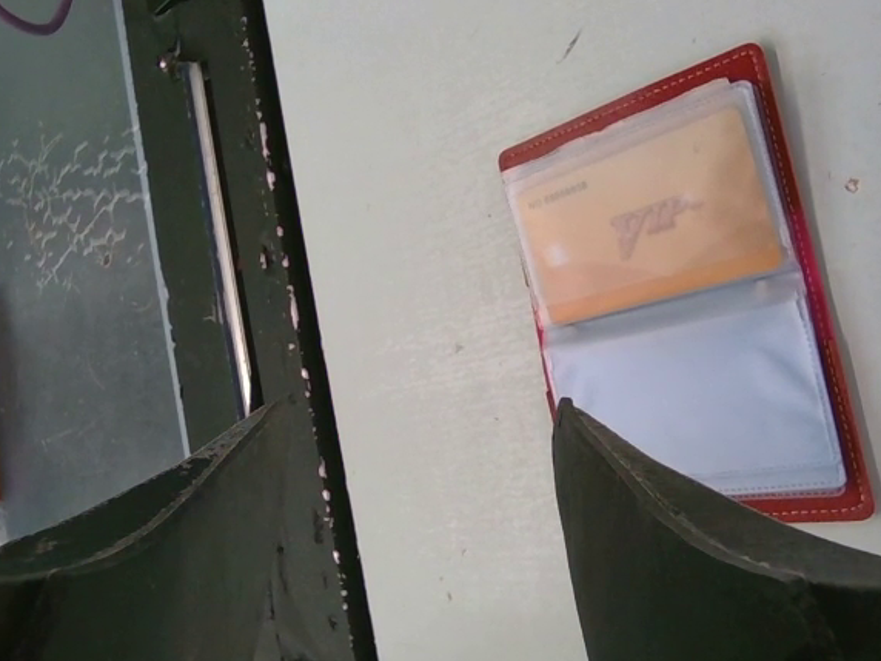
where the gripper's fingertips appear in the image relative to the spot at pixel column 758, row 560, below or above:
above
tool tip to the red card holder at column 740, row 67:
16.9 cm
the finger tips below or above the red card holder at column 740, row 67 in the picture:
below
